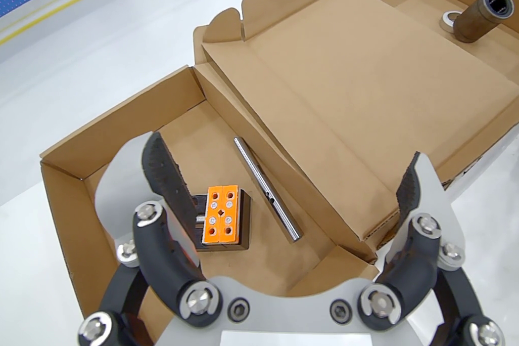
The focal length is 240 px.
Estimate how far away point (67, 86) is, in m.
1.452
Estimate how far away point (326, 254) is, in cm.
25.4
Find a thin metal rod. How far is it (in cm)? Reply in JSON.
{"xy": [266, 188], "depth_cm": 28.7}
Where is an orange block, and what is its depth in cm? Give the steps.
Pixel: (222, 215)
Edges: (221, 244), (222, 186)
Size in pixels = sqrt((222 - 221)^2 + (244 - 186)^2) = 58 px
Real size: about 5.6 cm
Depth = focal length * real size / size in pixels = 240 * 5.6 / 58 = 23.2 cm
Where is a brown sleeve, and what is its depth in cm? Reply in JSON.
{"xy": [484, 15], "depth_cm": 34.0}
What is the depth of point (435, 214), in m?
0.085
